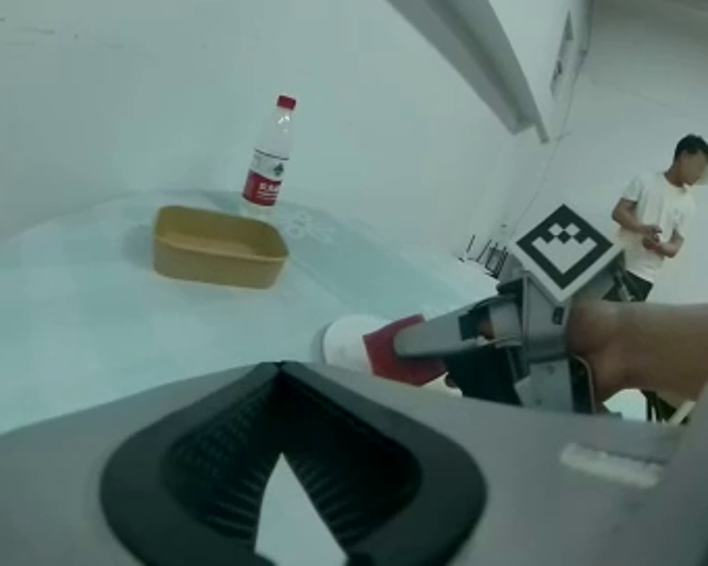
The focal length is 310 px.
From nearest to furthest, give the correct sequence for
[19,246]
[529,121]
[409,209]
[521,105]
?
[19,246] → [409,209] → [521,105] → [529,121]

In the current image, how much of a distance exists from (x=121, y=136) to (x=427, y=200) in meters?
1.305

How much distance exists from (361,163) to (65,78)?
32.01 inches

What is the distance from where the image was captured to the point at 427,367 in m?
0.293

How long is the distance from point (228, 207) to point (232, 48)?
315 millimetres

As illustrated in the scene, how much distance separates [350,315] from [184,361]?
20.5cm

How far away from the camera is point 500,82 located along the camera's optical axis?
149.0 centimetres

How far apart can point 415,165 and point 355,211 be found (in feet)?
1.183

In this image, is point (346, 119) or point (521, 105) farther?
point (521, 105)

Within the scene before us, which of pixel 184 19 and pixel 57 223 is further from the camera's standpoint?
pixel 184 19

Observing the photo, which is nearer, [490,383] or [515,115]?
[490,383]

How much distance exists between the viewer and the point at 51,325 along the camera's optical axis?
0.594ft

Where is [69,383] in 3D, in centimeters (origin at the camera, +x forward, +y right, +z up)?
(16.2, -18.7, -8.2)

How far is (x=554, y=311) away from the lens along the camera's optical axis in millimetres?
210

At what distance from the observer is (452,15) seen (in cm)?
90.6

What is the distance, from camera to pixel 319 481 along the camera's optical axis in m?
0.100

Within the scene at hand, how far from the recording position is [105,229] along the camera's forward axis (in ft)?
1.030

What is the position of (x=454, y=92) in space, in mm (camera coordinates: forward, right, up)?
(1170, 456, 758)

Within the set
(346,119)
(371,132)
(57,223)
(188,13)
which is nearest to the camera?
(57,223)

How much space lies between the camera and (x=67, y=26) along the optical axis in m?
0.231

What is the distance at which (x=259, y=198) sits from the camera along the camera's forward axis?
517 mm

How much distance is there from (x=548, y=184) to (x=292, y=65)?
273.3 cm

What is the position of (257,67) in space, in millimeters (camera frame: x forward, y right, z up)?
(516, -178, 435)
